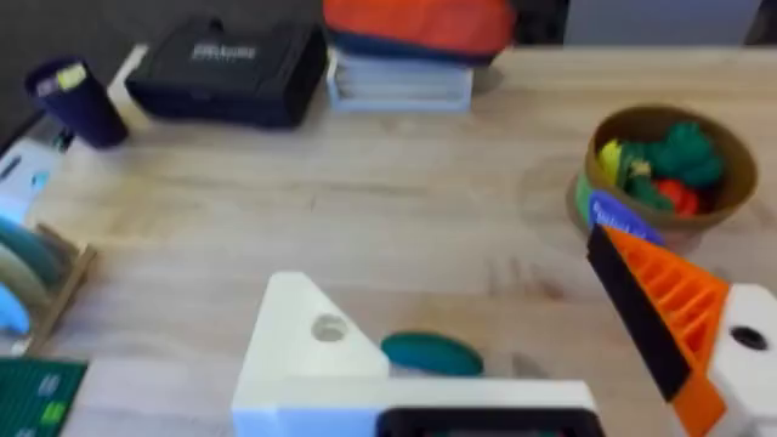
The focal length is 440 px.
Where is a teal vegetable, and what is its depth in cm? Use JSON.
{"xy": [431, 353], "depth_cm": 38.1}
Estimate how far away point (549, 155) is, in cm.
53.1
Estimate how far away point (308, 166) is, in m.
0.547
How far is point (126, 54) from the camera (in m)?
2.198
